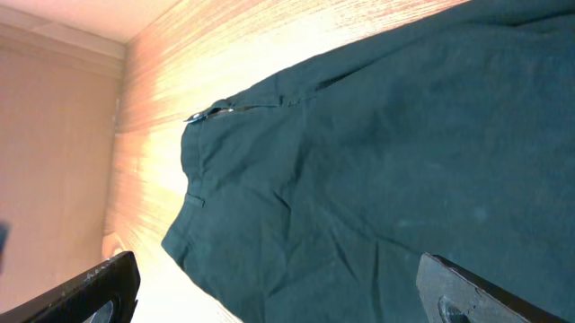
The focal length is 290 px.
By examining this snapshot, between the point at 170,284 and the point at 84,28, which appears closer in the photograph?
the point at 170,284

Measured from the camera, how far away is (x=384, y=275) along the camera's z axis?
0.745ft

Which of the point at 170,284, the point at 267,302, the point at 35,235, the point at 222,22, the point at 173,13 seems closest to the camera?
the point at 267,302

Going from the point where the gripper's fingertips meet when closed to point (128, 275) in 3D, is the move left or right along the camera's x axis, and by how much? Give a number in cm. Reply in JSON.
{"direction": "left", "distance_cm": 4.7}

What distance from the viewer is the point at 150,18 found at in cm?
66.5

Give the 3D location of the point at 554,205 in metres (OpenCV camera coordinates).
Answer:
(0.151, 0.025, 0.162)

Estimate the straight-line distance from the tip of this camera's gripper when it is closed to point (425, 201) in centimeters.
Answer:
15.5

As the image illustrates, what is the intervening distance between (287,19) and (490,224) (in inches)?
11.31

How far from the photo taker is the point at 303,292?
27.9 cm

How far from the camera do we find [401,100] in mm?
229

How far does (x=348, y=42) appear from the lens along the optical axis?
0.898 feet

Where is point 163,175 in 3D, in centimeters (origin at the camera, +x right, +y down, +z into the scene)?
(-23.1, 2.8, 55.7)

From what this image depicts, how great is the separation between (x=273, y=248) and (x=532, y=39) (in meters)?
0.274

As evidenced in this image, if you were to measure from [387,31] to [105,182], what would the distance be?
87.3 cm

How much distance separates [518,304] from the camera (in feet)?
0.202

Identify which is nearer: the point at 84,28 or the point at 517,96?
the point at 517,96

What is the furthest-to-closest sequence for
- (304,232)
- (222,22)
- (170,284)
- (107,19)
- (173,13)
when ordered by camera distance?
(107,19) → (173,13) → (170,284) → (222,22) → (304,232)

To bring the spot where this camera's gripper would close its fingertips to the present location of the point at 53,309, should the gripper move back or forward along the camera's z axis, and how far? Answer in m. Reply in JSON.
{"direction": "back", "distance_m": 0.035}

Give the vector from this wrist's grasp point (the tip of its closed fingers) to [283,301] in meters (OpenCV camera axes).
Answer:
(-0.001, 0.109, 0.200)

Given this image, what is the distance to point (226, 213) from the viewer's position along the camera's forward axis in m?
0.387

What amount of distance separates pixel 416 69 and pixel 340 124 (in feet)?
0.249

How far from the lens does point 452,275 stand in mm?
78

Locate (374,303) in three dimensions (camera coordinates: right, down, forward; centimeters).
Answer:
(7.1, 11.4, 23.1)

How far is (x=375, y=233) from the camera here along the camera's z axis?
0.772 feet

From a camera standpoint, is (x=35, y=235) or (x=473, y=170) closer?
(x=473, y=170)

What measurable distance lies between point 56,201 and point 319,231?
80.8 centimetres

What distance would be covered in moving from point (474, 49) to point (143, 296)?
661mm
